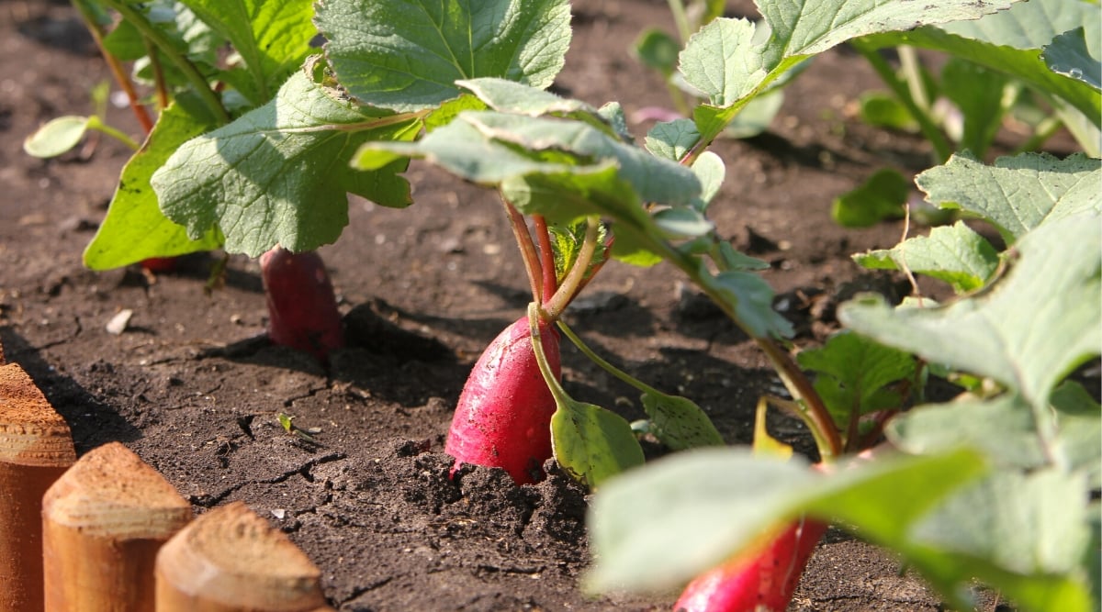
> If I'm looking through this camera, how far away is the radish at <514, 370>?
18 inches
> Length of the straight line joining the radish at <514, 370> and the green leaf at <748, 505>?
6 inches
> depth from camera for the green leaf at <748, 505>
12 inches
